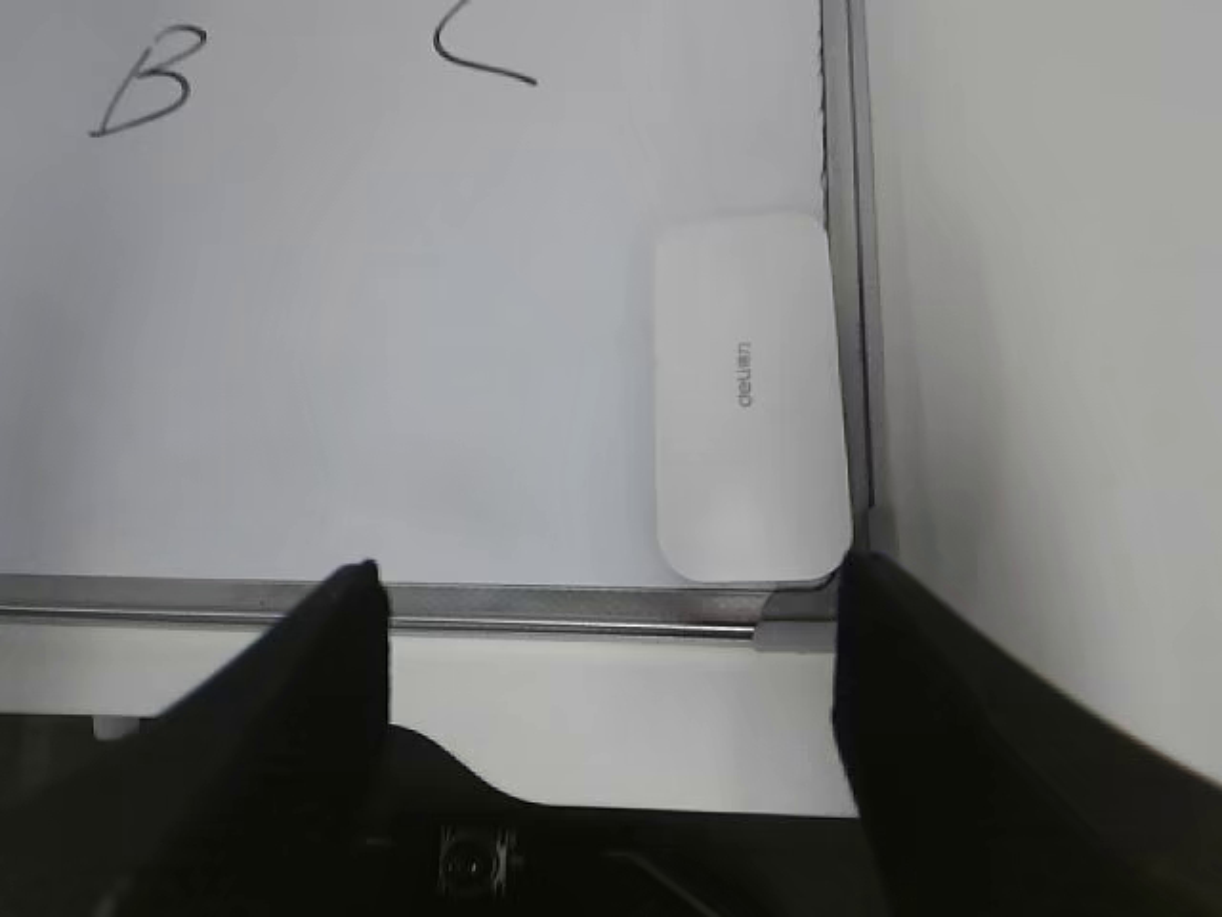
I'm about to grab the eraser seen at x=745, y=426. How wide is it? 0.063 meters
